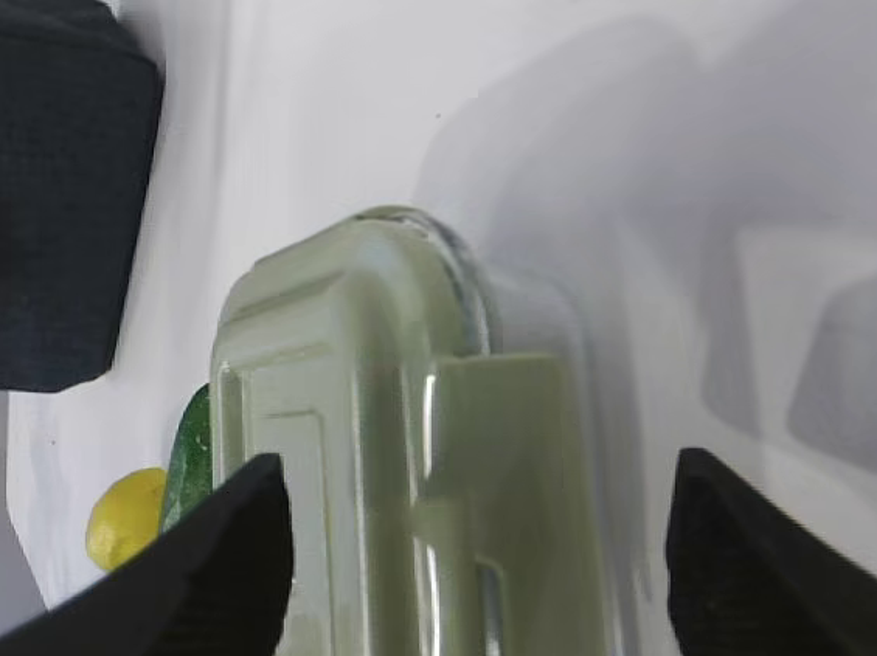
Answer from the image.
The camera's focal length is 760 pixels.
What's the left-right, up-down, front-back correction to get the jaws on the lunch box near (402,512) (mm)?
I'd say 13 millimetres to the left, 14 millimetres down and 16 millimetres forward.

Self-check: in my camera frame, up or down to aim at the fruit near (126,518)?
Needs to go down.

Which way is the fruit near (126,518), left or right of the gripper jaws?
Should be left.

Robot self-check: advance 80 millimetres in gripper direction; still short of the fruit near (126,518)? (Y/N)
Y

